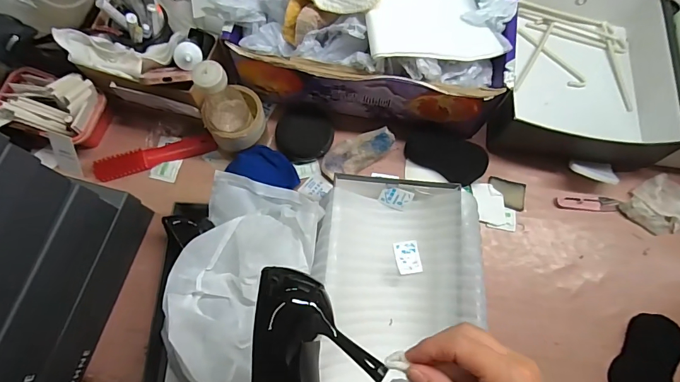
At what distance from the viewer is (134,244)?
0.600m

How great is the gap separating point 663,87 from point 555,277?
339mm

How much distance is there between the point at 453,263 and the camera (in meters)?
0.527

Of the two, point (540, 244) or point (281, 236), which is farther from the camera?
point (540, 244)

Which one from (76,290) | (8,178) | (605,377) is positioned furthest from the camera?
(605,377)

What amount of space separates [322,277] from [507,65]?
37.4 cm

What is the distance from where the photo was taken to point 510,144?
0.608 m

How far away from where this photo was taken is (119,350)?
0.579m

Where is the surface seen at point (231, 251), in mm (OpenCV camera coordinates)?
(-140, 79, 519)

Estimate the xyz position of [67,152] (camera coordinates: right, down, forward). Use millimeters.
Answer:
(-422, -60, 619)

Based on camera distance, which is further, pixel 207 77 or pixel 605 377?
pixel 605 377

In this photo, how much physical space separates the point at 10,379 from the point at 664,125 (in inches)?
35.69

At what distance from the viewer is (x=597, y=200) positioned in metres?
0.633

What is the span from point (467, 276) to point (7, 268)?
19.62 inches

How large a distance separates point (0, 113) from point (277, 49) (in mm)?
444

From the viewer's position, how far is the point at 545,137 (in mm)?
584

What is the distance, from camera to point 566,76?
27.33 inches

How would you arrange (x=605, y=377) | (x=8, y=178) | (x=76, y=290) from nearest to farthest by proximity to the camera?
(x=8, y=178) < (x=76, y=290) < (x=605, y=377)

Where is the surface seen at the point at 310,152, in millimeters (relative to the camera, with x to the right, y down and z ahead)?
(-47, -63, 644)

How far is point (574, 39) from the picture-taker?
2.353ft

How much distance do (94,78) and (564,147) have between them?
0.715 m

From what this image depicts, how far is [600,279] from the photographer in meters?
0.601

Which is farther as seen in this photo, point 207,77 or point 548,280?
point 548,280
